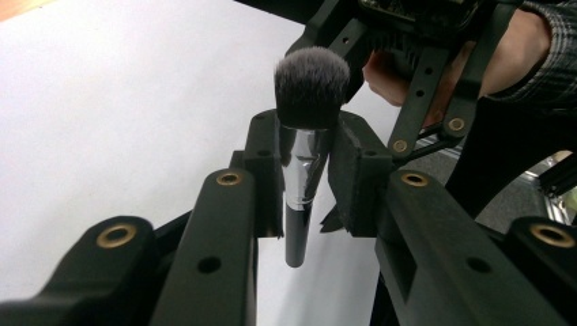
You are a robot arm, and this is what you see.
| camera-nearest of the makeup brush at (304, 163) and point (267, 189) | Point (267, 189) |
| camera-nearest of point (23, 237) and point (195, 139) | Point (23, 237) |
| camera-nearest of point (125, 148) and point (124, 56) | Point (125, 148) |
| camera-nearest of point (142, 83) and point (264, 186) | Point (264, 186) |
| the makeup brush at (304, 163) to point (195, 139) dist | 21.1 cm |
| point-to-point distance point (264, 186)–point (267, 189) | 0.1 cm |
